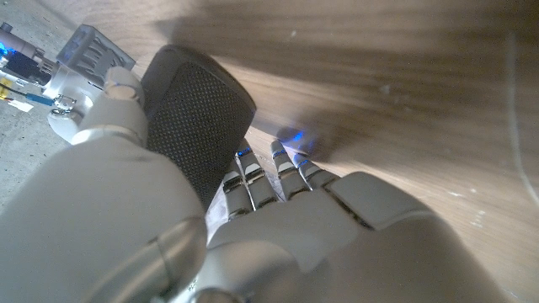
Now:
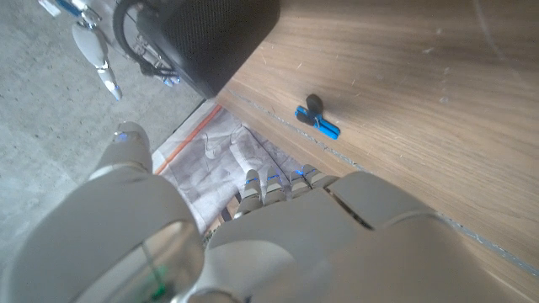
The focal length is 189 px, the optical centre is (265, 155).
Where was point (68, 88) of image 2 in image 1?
[45, 154]
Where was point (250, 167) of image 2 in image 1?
hidden
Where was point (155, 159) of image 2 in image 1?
hidden
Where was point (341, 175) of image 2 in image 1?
hidden
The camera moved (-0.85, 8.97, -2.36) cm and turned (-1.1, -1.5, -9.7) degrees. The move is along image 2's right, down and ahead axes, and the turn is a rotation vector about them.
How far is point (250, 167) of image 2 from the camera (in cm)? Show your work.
Same point in image 1: hidden, so can't triangulate
Estimated depth ≈ 74.1 cm
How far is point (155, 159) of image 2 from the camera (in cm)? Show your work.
Same point in image 1: hidden, so can't triangulate
Estimated depth ≈ 100.9 cm
